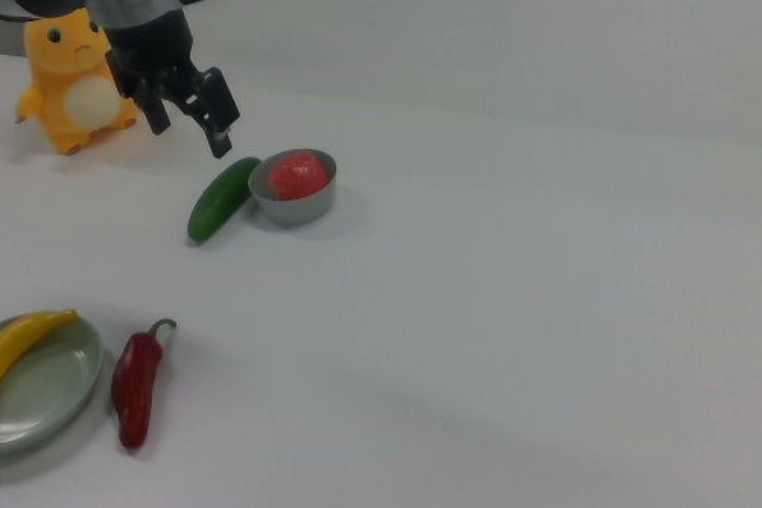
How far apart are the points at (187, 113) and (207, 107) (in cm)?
3.2
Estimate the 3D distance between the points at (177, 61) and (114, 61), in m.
0.099
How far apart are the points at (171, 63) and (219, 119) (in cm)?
7.0
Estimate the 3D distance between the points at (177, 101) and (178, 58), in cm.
4.7
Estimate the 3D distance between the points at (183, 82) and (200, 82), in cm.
2.7
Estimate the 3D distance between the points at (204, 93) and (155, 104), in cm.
12.7
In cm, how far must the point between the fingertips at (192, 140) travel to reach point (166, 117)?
4.5
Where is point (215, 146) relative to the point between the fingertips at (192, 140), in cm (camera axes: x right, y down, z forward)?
3.0, 0.6, -4.3
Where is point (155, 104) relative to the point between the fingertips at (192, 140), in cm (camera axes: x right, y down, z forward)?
-3.9, -3.8, 0.4
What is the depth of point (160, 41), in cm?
84.9
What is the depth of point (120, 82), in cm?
95.3
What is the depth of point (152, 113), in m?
0.970
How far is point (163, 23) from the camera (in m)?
0.843
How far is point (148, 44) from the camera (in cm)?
84.6
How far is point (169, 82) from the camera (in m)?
0.893
